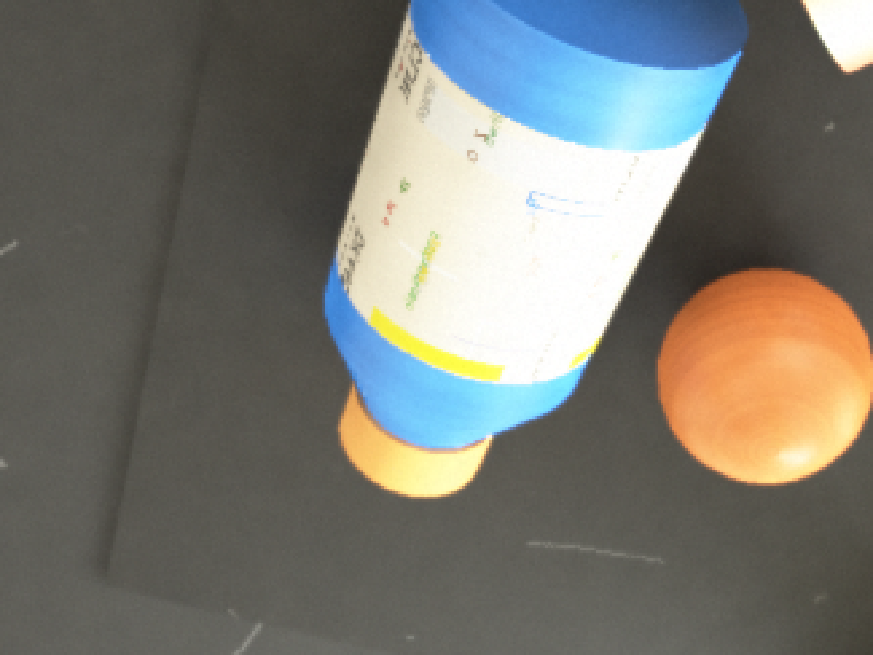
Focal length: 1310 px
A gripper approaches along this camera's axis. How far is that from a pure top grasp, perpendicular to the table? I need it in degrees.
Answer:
41
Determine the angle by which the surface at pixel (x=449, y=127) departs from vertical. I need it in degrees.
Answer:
54
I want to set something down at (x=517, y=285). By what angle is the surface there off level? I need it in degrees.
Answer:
7
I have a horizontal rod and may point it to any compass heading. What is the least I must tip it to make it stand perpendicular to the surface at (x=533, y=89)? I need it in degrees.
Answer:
76
